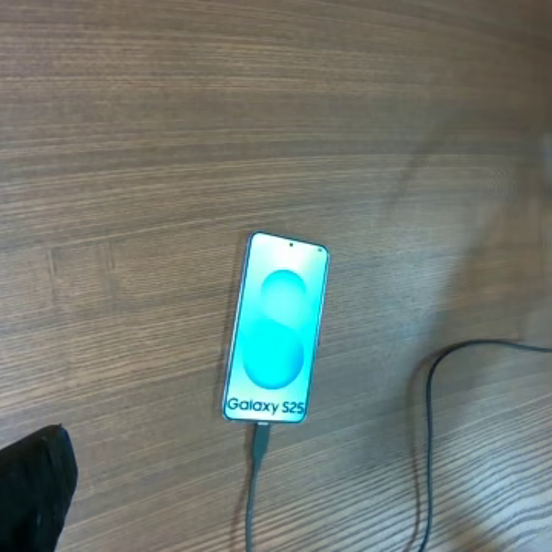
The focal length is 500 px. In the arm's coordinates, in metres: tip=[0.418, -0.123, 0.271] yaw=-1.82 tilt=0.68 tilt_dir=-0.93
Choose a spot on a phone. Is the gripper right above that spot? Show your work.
Phone: pixel (285, 267)
Going straight down, the gripper lands at: (136, 343)
Error right in the picture ≈ 0.110 m
Error up in the picture ≈ 0.059 m
Picture right, in the arm's axes = (cos(yaw), sin(yaw)) = (cos(-1.82), sin(-1.82)) = (-0.247, -0.969)
Picture up, in the arm's axes = (-sin(yaw), cos(yaw)) = (0.969, -0.247)
Move = error right × picture right + error up × picture up = 0.110 × (-0.247, -0.969) + 0.059 × (0.969, -0.247) = (0.030, -0.121) m
Target = tip + move = (0.418, -0.123) + (0.030, -0.121) = (0.448, -0.244) m
Length of the move = √(0.030² + (-0.121)²) = 0.125 m
Lined up (within 0.02 m)? 0.125 ≥ 0.02, so no
